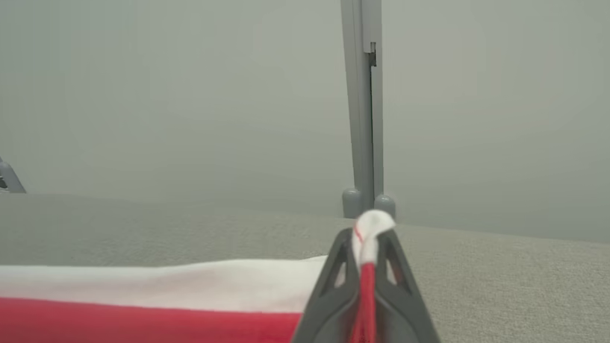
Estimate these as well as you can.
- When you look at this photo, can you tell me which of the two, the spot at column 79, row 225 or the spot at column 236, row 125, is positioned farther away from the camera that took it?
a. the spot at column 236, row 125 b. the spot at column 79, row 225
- a
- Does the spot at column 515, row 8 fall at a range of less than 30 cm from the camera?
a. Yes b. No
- b
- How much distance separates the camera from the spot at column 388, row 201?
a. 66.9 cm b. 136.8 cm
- a
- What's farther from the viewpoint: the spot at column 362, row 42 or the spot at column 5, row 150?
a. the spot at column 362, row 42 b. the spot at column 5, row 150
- b
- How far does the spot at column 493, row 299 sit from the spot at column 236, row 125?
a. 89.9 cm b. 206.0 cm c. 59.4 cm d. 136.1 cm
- c
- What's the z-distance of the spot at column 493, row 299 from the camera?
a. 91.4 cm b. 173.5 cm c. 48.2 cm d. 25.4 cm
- d
